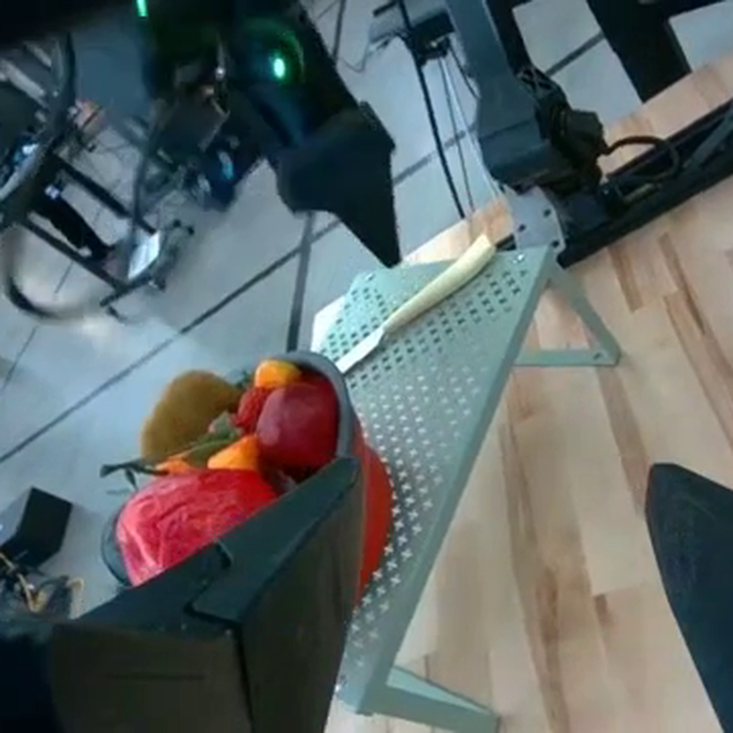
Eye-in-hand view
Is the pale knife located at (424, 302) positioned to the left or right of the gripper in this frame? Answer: left
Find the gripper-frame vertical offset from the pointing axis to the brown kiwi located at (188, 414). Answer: down by 110 mm
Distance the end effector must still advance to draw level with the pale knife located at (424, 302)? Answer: 405 mm
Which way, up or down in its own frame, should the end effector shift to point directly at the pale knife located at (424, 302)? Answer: down
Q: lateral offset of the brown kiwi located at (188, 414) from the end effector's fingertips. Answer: left by 173 mm
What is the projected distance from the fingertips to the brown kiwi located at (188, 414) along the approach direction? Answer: 281 mm
